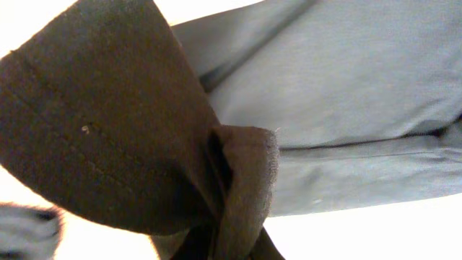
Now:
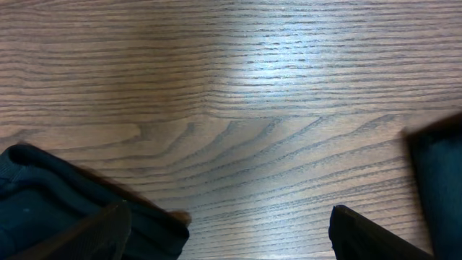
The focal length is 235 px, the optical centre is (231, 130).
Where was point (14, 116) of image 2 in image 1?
out of view
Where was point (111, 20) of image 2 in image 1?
out of view
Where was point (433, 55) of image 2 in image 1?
out of view
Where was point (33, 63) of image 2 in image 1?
out of view
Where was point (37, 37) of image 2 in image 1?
out of view
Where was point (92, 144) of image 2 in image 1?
out of view
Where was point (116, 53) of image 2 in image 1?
out of view
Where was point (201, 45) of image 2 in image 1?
out of view
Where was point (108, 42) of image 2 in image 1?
out of view
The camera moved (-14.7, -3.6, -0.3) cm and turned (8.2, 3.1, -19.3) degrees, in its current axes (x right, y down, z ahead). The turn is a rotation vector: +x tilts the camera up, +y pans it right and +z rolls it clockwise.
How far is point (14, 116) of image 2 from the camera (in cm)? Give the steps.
Same point in image 1: out of view, so can't triangulate
Depth by eye ≈ 16.6 cm
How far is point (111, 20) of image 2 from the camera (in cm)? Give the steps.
Same point in image 1: out of view, so can't triangulate
Depth by eye ≈ 15.2 cm
